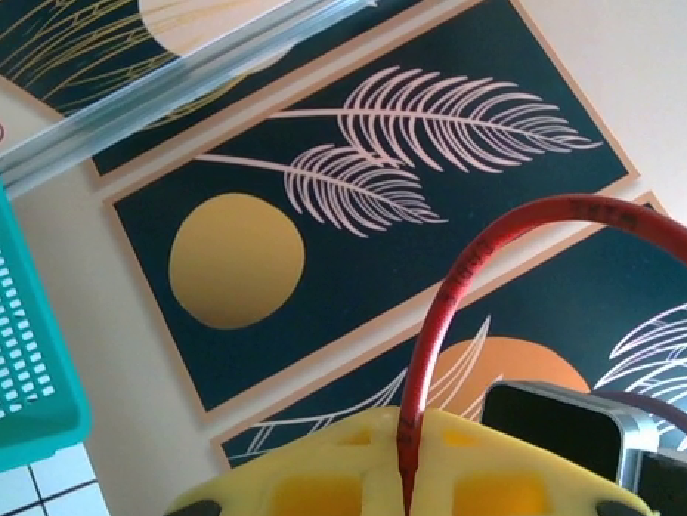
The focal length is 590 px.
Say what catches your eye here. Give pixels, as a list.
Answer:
- red cable (566,210)

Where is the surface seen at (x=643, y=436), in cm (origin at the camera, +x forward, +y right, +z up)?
(14.6, 7.7, -4.6)

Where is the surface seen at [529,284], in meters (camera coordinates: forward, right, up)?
(0.706, 0.229, -0.033)

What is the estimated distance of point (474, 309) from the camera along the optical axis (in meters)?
0.713

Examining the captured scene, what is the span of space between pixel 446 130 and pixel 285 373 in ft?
1.219

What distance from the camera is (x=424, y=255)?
0.734m

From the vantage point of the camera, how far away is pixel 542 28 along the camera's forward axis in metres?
0.751

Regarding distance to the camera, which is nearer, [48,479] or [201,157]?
[48,479]

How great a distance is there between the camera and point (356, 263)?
0.747m

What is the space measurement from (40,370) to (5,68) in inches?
14.15

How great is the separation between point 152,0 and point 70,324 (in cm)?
42.0

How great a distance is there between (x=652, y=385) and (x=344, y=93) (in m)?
0.530

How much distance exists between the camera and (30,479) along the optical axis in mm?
581

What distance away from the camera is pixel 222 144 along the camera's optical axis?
80.0cm

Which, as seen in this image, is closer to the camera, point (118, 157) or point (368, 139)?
point (368, 139)

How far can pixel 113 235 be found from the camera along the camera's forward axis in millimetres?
802

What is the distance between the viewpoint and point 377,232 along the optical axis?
74.8 cm

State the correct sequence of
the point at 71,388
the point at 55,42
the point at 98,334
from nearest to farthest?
the point at 71,388, the point at 55,42, the point at 98,334
